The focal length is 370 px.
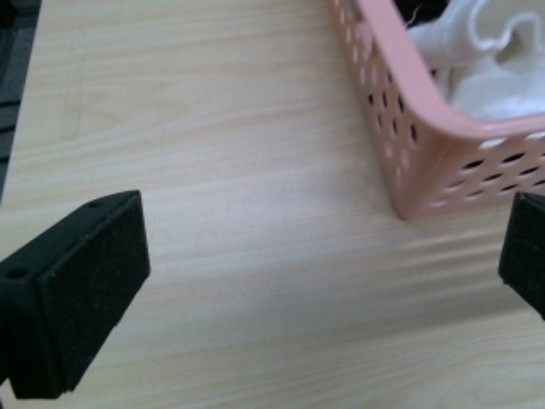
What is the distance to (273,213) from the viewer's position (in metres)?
0.185

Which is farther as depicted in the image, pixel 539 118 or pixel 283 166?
pixel 283 166

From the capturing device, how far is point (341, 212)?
18.2cm

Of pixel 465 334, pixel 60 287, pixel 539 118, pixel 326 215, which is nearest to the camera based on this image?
pixel 60 287

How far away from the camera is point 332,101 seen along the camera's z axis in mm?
210

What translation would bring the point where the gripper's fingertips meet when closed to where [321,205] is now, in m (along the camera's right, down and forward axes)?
(0.007, -0.002, 0.073)

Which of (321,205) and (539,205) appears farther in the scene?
(321,205)

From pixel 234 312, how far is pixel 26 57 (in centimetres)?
133.3

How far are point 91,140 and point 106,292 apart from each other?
16.0 centimetres

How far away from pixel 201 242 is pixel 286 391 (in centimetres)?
7.7

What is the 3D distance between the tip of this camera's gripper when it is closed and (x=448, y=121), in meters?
0.042

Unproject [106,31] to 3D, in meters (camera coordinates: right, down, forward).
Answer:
(-0.109, -0.114, 0.250)

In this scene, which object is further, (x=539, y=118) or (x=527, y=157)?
(x=527, y=157)

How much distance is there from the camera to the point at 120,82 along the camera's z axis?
23.0 centimetres

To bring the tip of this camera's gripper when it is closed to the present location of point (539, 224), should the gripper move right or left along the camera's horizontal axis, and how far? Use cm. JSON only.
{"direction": "right", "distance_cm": 4.2}

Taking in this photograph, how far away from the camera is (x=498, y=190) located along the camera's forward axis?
15.2 centimetres

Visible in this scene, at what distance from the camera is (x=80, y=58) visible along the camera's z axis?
0.241 m

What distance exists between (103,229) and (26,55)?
1.383 meters

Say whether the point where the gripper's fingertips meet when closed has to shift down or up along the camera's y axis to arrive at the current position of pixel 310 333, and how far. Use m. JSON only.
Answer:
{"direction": "down", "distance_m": 0.054}

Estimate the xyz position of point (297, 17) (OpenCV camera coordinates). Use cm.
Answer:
(1.7, -12.2, 24.1)

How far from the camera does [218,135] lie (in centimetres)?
20.7

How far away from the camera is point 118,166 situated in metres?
0.204

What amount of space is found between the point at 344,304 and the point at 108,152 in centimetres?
14.9

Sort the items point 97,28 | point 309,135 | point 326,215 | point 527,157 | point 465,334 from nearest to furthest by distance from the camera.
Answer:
point 527,157, point 465,334, point 326,215, point 309,135, point 97,28

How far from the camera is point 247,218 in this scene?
7.27 inches

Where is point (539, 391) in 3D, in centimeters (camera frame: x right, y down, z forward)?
(10.8, 7.6, 14.1)

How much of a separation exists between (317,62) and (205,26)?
8.0 cm
